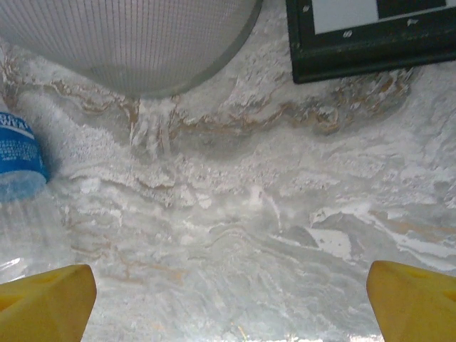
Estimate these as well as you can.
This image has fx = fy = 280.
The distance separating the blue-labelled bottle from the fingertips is 29.1 centimeters.
